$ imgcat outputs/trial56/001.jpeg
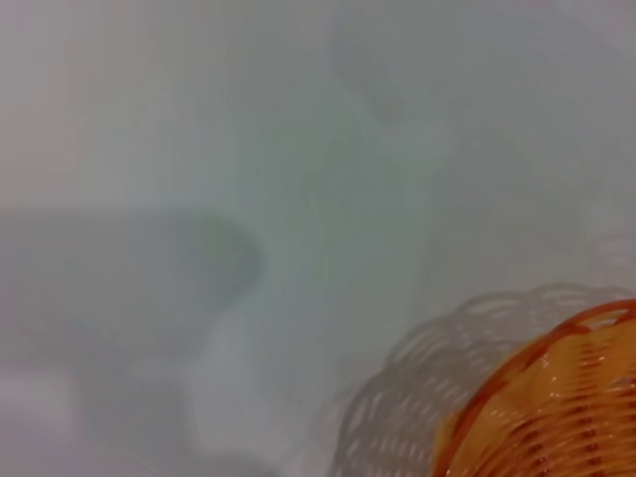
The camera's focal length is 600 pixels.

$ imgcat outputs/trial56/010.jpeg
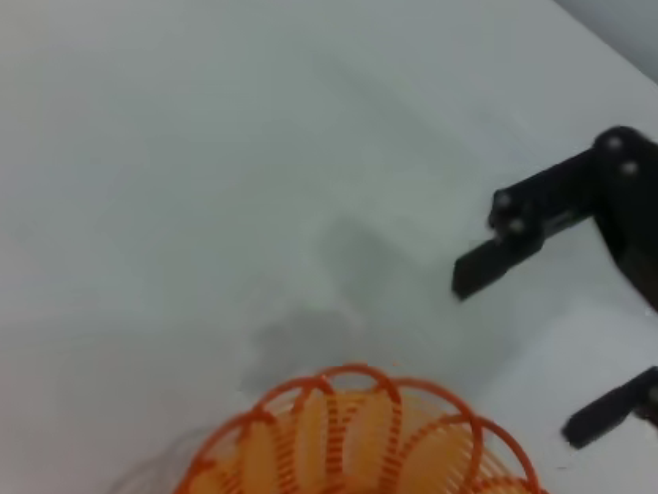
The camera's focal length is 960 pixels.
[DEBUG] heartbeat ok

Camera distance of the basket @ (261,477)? approx. 12.7 in
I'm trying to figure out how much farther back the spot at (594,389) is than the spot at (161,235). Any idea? approx. 3.6 in
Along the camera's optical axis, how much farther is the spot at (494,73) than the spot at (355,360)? approx. 10.9 in
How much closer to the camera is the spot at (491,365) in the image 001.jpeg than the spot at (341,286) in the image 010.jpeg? 9.5 in
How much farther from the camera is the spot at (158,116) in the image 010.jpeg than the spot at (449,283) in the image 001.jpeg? 9.9 in
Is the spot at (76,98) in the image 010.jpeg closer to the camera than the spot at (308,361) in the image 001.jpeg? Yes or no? no
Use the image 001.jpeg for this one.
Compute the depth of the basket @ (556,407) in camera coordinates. approx. 8.3 in
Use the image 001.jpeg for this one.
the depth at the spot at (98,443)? approx. 7.5 in
